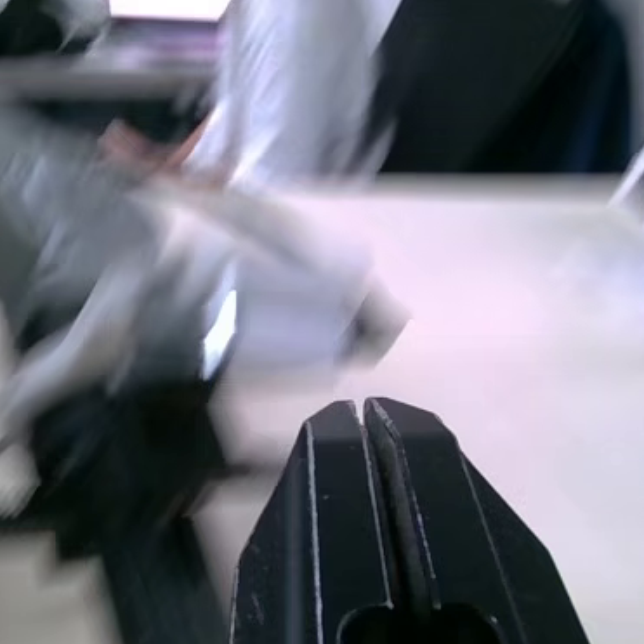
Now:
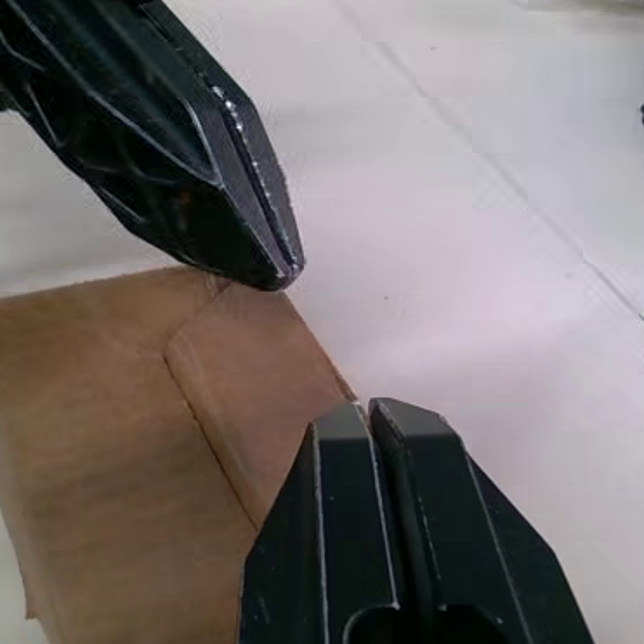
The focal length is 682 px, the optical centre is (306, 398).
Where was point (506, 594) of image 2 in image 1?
on the gripper
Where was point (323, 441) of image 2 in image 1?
on the gripper
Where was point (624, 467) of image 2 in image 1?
out of view
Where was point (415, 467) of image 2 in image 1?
on the gripper
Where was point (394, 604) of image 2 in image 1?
on the gripper
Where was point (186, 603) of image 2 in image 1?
out of view
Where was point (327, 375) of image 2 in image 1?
out of view
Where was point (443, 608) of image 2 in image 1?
on the gripper
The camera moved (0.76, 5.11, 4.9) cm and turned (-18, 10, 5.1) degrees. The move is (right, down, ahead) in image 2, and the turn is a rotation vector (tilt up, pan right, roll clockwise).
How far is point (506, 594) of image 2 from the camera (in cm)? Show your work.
Match in image 1: it moves with the camera, so can't triangulate
Estimated depth ≈ 6.2 cm
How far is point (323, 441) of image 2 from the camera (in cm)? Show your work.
Match in image 1: it moves with the camera, so can't triangulate
Estimated depth ≈ 8.4 cm
